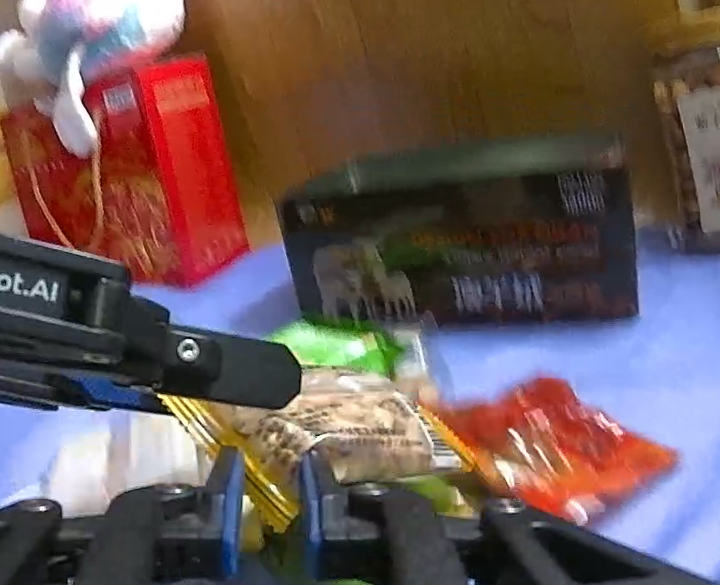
- how far apart the red bag near (135, 178) and the red snack packet near (562, 446)
A rough figure will do.
- around 41 centimetres
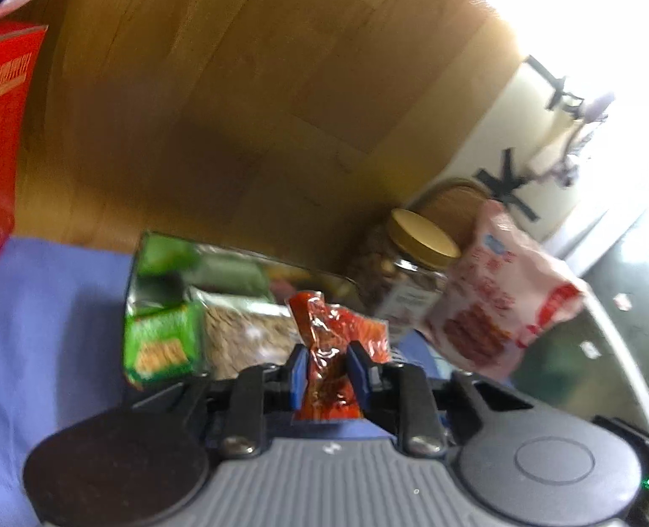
- how far apart the wooden floor near (248, 114) and the pink bag near (505, 292)
A rough figure will do.
- around 38 centimetres
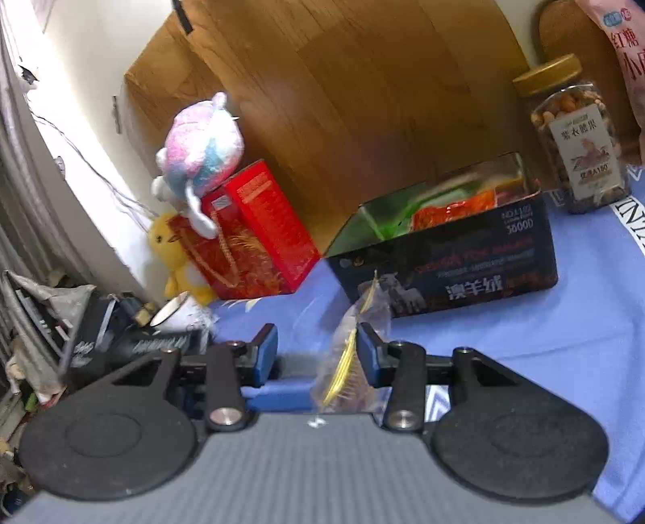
- how far apart the dark glossy open box near (452, 258) and the spot at (483, 148)
A rough figure will do.
- around 21 centimetres
